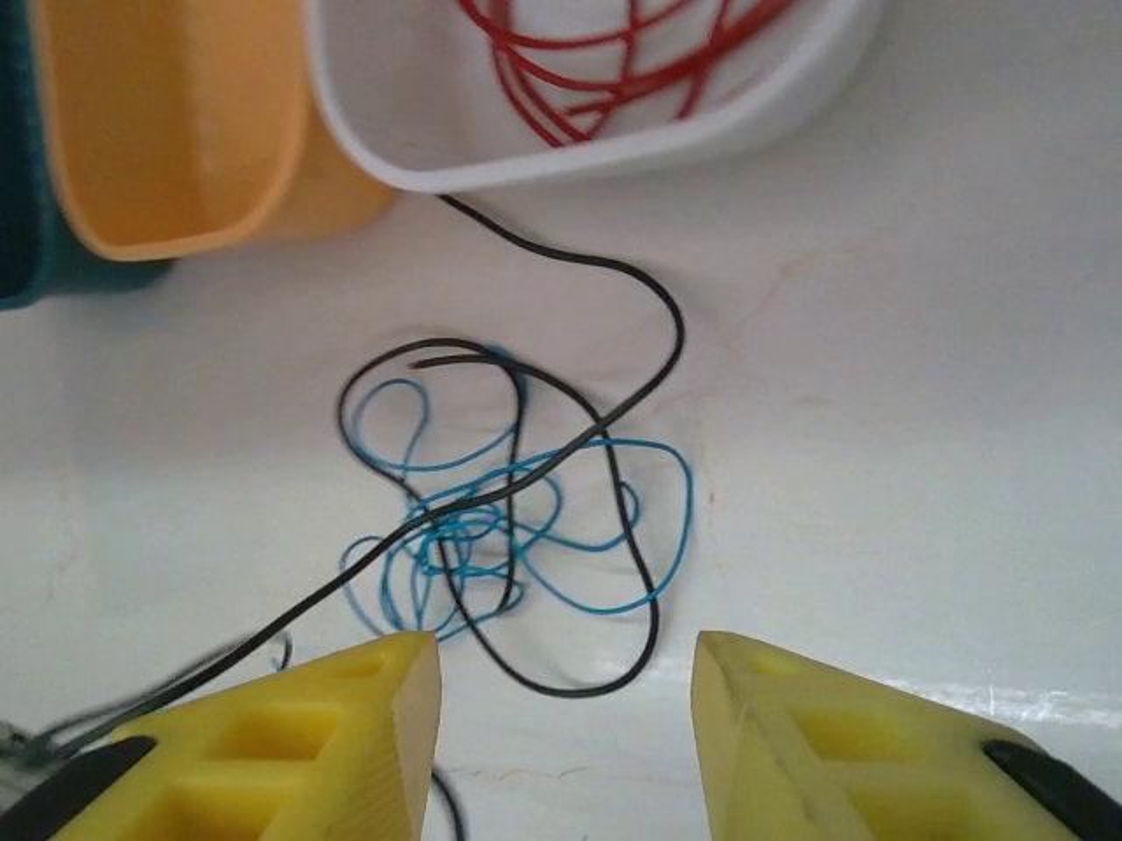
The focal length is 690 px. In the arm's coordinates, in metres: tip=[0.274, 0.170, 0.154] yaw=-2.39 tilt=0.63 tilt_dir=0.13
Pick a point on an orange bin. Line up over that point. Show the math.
Orange bin: pixel (188, 141)
Spot straight below the gripper: (797, 485)
Offset right in the image ≈ -0.288 m
Offset up in the image ≈ 0.140 m
Image right, in the arm's axes = (cos(yaw), sin(yaw)) = (cos(-2.39), sin(-2.39)) = (-0.731, -0.683)
Image up, in the arm's axes = (-sin(yaw), cos(yaw)) = (0.683, -0.731)
Move = offset right * image right + offset up * image up = -0.288 * (-0.731, -0.683) + 0.140 * (0.683, -0.731) = (0.306, 0.094) m
New position = tip + move = (0.274, 0.170) + (0.306, 0.094) = (0.580, 0.264) m
Distance to move = sqrt(0.306^2 + 0.094^2) = 0.320 m
Already lined up (within 0.02 m)? 0.320 >= 0.02, so no
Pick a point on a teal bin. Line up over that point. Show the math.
Teal bin: pixel (44, 261)
Spot straight below the gripper: (797, 485)
Offset right in the image ≈ -0.317 m
Offset up in the image ≈ 0.078 m
Image right, in the arm's axes = (cos(yaw), sin(yaw)) = (cos(-2.39), sin(-2.39)) = (-0.731, -0.683)
Image up, in the arm's axes = (-sin(yaw), cos(yaw)) = (0.683, -0.731)
Move = offset right * image right + offset up * image up = -0.317 * (-0.731, -0.683) + 0.078 * (0.683, -0.731) = (0.285, 0.159) m
New position = tip + move = (0.274, 0.170) + (0.285, 0.159) = (0.559, 0.329) m
Distance to move = sqrt(0.285^2 + 0.159^2) = 0.326 m
Already lined up (within 0.02 m)? 0.326 >= 0.02, so no
